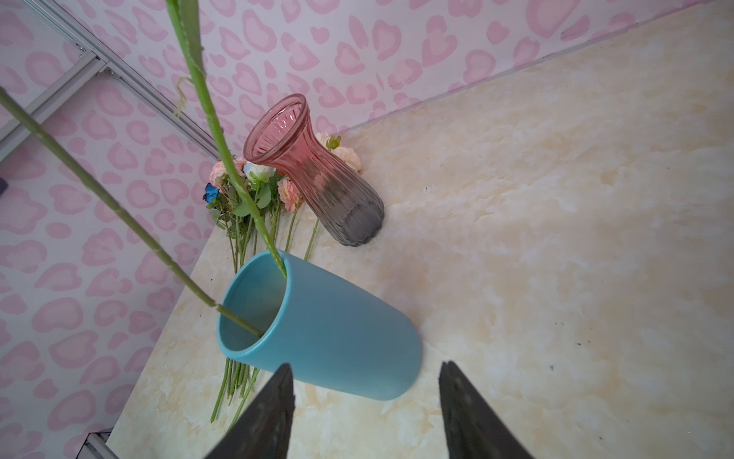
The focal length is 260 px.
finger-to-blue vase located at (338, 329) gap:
97 mm.
